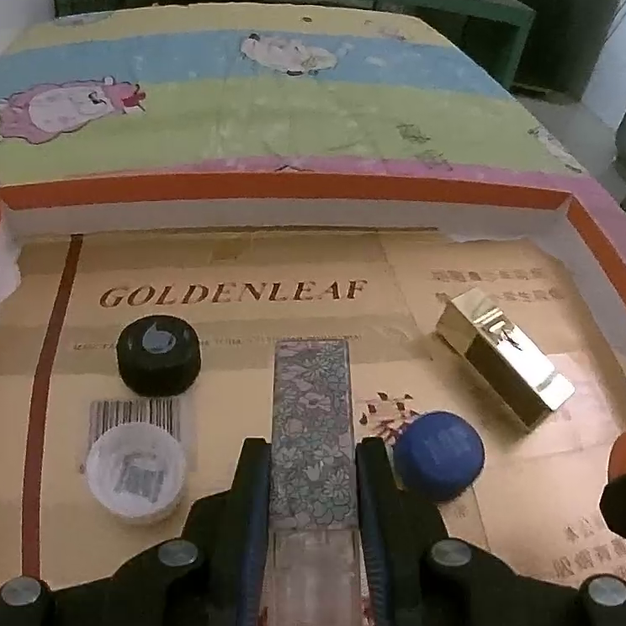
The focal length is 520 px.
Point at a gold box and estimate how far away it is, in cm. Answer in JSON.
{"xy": [504, 359], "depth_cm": 18.7}
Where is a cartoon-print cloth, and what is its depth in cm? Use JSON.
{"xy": [237, 86], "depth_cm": 36.2}
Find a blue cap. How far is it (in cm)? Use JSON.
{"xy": [440, 454], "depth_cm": 16.1}
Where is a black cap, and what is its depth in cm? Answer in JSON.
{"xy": [160, 357], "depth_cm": 16.9}
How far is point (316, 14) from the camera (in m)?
0.532
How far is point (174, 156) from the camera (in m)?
0.287
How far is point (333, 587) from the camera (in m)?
0.098
